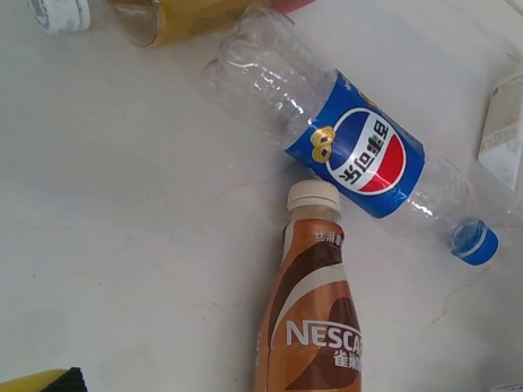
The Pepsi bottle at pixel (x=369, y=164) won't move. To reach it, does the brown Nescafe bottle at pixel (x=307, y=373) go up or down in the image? up
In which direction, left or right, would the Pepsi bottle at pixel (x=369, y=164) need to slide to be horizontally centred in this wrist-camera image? left
